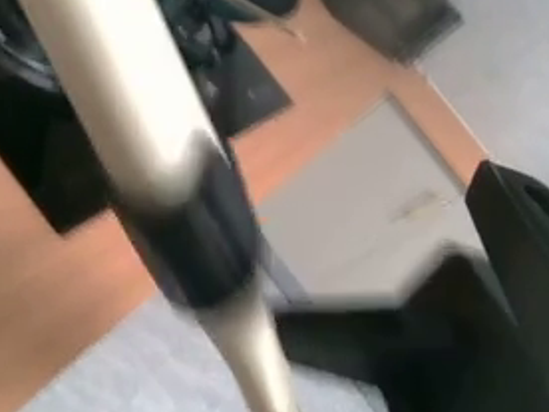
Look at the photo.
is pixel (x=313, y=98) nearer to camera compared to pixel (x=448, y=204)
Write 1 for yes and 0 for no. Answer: 1
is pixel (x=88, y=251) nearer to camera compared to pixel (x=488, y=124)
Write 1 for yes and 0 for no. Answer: 1
